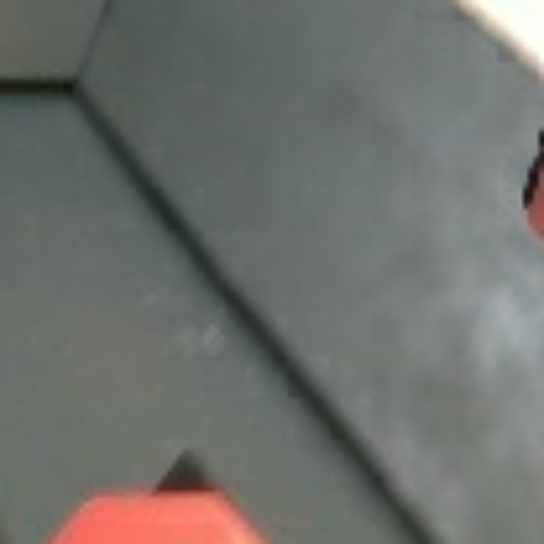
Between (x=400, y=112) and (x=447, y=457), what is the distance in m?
0.16

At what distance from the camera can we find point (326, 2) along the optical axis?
0.52 meters

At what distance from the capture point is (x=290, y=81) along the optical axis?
0.50 metres

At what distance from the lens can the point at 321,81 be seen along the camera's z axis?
1.629 ft

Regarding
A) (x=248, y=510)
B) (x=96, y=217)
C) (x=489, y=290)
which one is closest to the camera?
(x=248, y=510)

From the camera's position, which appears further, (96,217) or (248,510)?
(96,217)

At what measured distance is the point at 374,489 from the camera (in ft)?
1.36

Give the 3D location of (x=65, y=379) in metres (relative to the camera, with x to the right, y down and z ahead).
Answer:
(-0.089, 0.034, 0.367)

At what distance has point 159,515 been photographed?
0.659ft

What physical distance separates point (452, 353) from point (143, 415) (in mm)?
157

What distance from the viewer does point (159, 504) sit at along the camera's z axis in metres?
0.20

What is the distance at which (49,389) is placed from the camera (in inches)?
14.15

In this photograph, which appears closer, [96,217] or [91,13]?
[96,217]

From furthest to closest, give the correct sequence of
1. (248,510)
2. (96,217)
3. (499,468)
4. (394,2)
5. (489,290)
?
1. (394,2)
2. (96,217)
3. (489,290)
4. (499,468)
5. (248,510)

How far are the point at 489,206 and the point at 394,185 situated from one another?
5.3 centimetres

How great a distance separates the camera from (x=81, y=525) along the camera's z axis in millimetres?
204

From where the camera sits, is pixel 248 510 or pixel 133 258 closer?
pixel 248 510

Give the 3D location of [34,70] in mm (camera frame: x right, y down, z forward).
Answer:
(-147, -95, 509)

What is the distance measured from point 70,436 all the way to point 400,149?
22.5 cm

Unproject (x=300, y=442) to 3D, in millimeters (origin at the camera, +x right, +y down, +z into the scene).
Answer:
(15, 62, 412)

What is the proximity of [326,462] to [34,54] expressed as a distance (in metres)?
0.26

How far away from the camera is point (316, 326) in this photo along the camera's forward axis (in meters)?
0.44

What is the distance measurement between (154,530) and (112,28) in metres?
0.39
